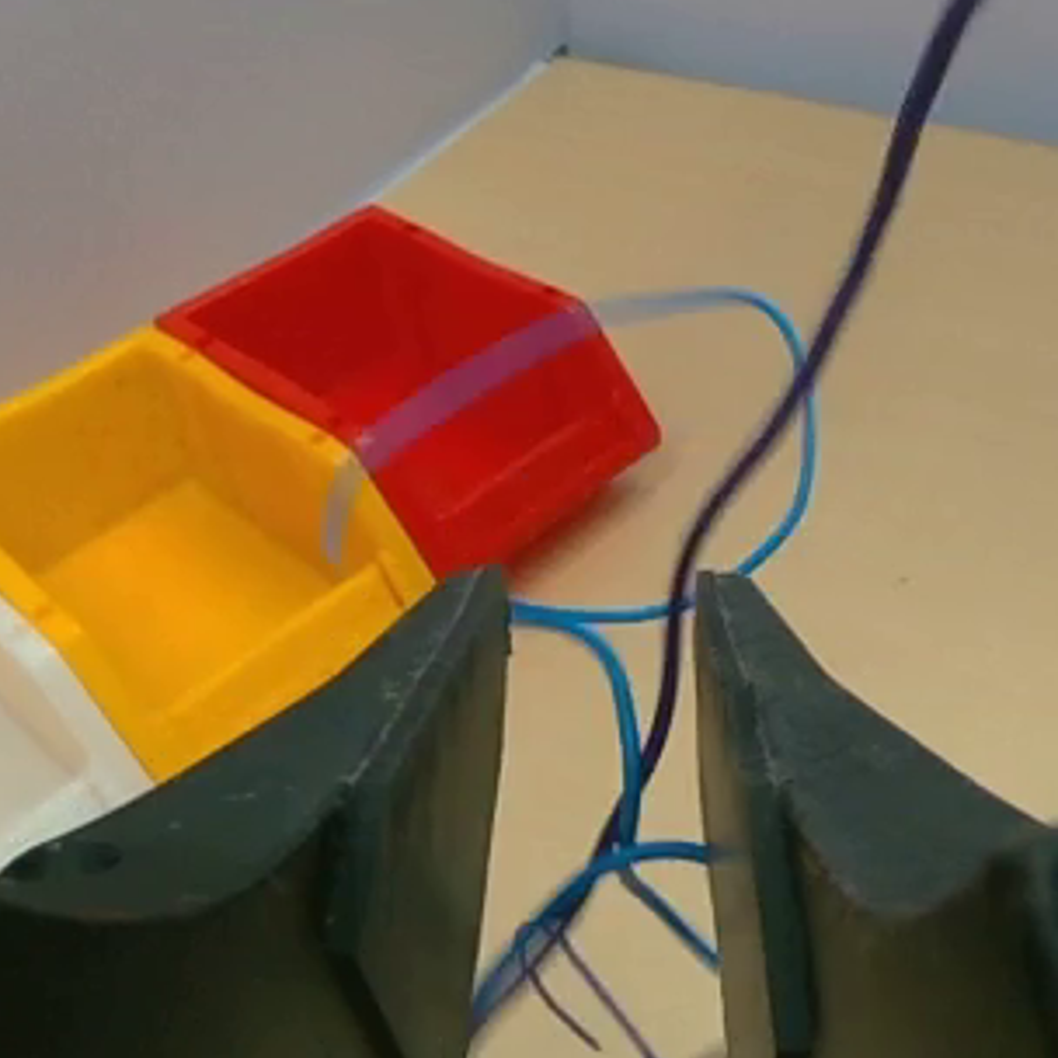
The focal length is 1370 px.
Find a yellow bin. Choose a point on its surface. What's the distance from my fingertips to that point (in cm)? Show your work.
Where the fingertips would meet: pixel (596, 592), depth ≈ 14.9 cm
Yellow bin: pixel (140, 502), depth ≈ 59.2 cm
Ahead = object depth - fingertip depth = 59.2 - 14.9 = 44.3 cm
Right of the fingertips ≈ -21.6 cm
Down from the fingertips ≈ 0.9 cm
Total distance = sqrt(ahead^2 + right^2 + down^2) = sqrt(44.3^2 + (-21.6)^2 + 0.9^2) = 49.3 cm
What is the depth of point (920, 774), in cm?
8.8
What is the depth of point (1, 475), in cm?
53.8
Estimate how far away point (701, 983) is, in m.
0.417
